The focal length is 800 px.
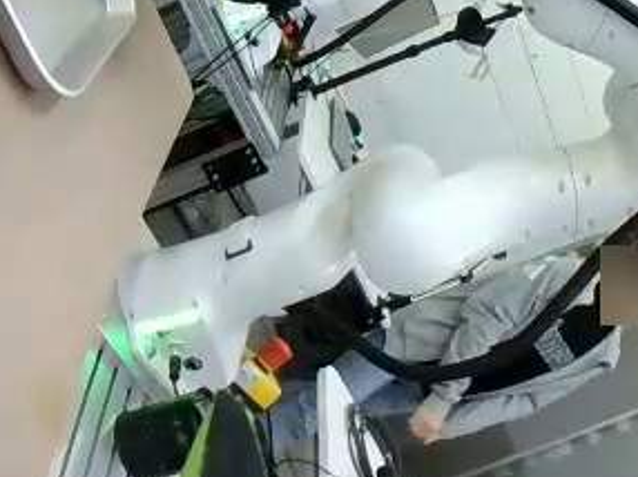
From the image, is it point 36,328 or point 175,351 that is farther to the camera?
point 175,351

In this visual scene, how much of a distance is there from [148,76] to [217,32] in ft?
4.084

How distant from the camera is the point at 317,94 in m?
2.700

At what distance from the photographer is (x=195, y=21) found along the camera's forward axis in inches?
82.12

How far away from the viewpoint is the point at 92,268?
62.4 centimetres

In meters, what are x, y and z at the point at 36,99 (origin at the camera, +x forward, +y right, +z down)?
(0.623, -0.231, -0.108)

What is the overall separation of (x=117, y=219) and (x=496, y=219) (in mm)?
388

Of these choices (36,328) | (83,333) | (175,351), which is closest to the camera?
(36,328)

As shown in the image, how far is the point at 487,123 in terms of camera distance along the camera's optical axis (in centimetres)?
392.3

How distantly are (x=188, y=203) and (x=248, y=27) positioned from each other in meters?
0.653

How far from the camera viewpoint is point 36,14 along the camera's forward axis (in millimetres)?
660

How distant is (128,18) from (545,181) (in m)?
0.475

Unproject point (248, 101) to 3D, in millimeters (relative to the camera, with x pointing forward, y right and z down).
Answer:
(2185, -198, -371)

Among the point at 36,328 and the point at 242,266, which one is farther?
the point at 242,266

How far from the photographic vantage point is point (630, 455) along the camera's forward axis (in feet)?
9.890

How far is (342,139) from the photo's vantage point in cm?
292.8

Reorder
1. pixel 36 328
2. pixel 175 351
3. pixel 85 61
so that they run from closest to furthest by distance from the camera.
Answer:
pixel 36 328 < pixel 85 61 < pixel 175 351

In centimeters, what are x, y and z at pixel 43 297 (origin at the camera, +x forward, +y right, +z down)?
(54.0, -19.2, 4.2)

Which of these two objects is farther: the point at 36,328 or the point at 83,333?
the point at 83,333

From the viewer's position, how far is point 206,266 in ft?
3.126

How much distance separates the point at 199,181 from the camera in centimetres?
242.0

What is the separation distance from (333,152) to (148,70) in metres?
1.884

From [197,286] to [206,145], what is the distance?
1437mm
